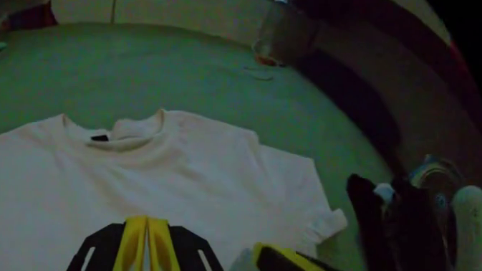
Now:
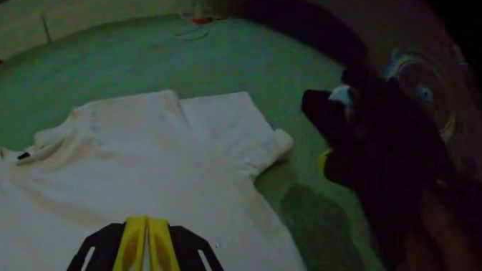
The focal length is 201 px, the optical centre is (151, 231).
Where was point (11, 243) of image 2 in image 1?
[67, 235]
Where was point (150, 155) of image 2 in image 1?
[235, 193]
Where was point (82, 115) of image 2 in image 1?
[170, 120]
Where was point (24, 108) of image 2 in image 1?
[91, 83]
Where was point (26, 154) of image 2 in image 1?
[104, 138]
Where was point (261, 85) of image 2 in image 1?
[319, 155]
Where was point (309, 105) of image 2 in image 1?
[352, 188]
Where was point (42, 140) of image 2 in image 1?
[124, 129]
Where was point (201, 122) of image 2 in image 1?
[276, 175]
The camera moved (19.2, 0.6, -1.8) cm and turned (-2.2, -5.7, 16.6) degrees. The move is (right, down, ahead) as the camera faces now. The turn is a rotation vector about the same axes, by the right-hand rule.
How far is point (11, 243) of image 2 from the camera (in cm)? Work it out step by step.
Same point in image 1: (67, 235)
Lens distortion: too large to triangulate
Estimated depth ≈ 37.3 cm
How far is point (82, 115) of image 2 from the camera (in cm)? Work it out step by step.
Same point in image 1: (170, 120)
Lens distortion: too large to triangulate
Estimated depth ≈ 47.0 cm
